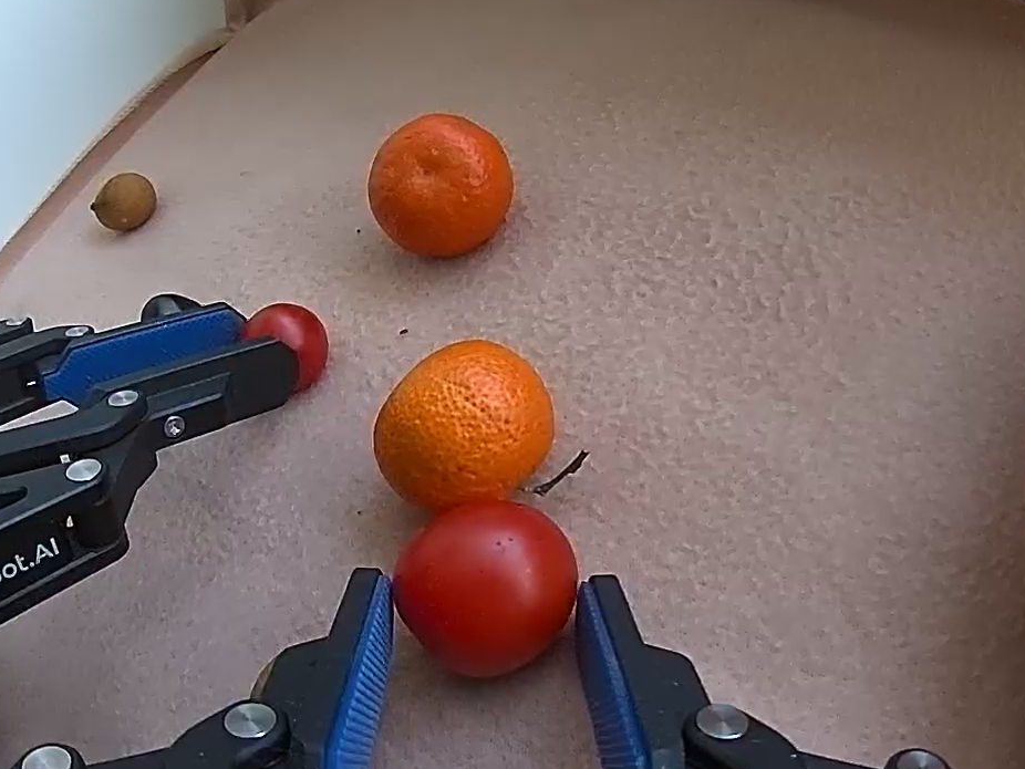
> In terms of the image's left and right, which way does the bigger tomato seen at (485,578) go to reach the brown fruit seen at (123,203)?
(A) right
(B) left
B
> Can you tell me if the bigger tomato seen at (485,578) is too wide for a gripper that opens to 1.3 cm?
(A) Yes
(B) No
A
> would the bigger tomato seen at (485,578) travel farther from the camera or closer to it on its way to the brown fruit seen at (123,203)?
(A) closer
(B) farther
B
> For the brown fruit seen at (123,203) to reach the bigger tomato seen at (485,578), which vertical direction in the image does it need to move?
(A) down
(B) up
A
